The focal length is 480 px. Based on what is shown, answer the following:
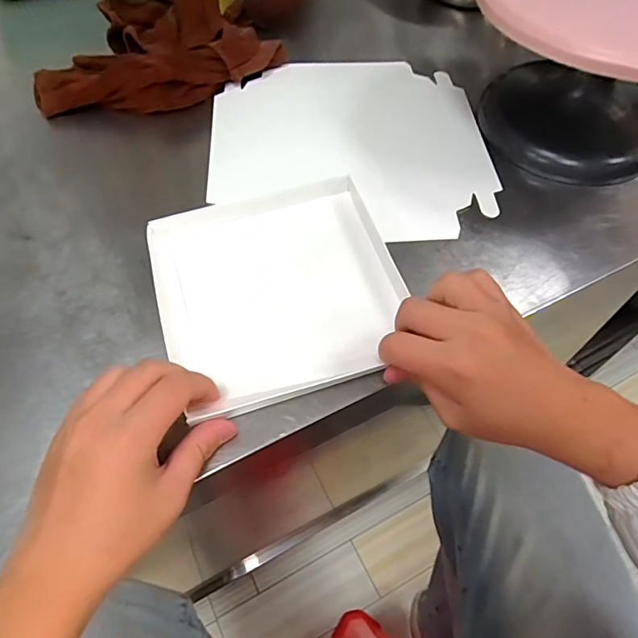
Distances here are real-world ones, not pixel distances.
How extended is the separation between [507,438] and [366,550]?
0.845 metres

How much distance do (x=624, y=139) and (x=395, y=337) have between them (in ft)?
1.156

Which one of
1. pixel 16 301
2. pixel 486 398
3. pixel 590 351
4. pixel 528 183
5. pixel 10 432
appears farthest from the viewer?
pixel 590 351

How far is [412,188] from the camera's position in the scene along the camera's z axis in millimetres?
441

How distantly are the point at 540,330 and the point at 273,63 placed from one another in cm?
93.4

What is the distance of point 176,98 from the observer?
1.624 feet

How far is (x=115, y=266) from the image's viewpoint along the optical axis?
39.4cm

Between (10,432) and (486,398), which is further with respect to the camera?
(10,432)

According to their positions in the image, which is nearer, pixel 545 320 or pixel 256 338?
pixel 256 338

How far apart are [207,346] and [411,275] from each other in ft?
0.561

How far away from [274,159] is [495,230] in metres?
0.219

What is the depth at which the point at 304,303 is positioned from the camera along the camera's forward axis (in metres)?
0.382

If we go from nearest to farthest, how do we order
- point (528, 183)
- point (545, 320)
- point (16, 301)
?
point (16, 301) < point (528, 183) < point (545, 320)

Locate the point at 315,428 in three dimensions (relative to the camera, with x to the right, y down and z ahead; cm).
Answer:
(-0.8, 25.2, 108.9)

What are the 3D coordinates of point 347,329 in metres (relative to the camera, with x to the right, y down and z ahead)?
(0.022, 0.008, 0.361)

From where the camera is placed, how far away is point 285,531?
1.073m

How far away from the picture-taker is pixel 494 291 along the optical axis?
0.978 ft

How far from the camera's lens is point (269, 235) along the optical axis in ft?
1.349

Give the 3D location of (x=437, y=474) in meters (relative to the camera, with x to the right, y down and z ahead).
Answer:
(0.143, 0.187, 0.572)

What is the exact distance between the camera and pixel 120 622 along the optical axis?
42.5 centimetres

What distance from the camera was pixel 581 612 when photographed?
0.416 m

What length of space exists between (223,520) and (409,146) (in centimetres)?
88.6

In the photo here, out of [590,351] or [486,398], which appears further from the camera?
[590,351]
